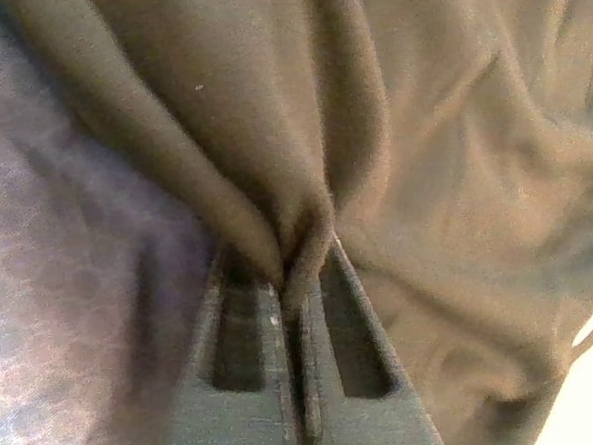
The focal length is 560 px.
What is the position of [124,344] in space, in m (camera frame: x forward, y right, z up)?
(0.117, -0.038, -0.027)

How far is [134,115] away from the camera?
107mm

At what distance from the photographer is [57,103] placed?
0.340 feet

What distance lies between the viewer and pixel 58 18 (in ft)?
0.314

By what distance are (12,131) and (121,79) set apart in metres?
0.022

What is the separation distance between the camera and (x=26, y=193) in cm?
10.1

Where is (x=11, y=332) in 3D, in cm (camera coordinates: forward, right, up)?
(9.9, -5.4, -2.1)

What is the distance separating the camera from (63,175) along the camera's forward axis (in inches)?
4.17

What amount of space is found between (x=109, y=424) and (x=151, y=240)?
41 mm

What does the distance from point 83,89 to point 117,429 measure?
0.237 feet

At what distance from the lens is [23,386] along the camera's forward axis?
0.333ft

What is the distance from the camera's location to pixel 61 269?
0.348 feet

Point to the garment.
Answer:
(449,122)

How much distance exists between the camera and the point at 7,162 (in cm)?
9.8

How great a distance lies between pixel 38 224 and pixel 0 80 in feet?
0.090
